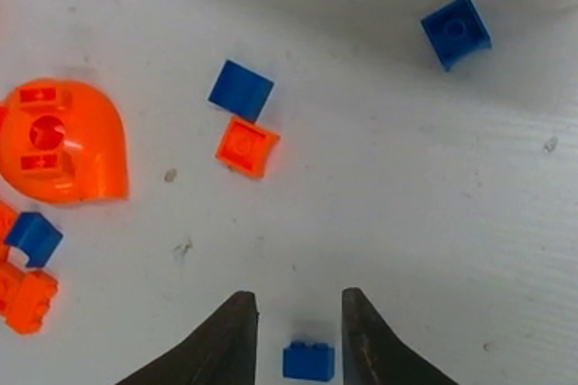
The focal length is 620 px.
Operator: Rejecting the object shown lower in the frame, which of the blue brick at (31, 235) or the blue lego at (457, 31) would be chosen?
Robot: the blue lego
Operator: To bring the blue brick at (31, 235) to the middle of the view, should the viewport pan left or right?
Robot: left
Operator: From the camera's view, does putting your hand on the right side of the blue lego at (457, 31) and pushing move the blue lego at (457, 31) toward the square orange brick at (246, 145)?
Robot: yes
Operator: Which direction, right or left, in the image should the blue lego at (457, 31) be carried to place it onto the blue brick at (31, 235)?
Robot: left
Operator: If the photo were a map with north at the top, would the square orange brick at (246, 145) be south of the blue lego at (457, 31)?
Robot: yes
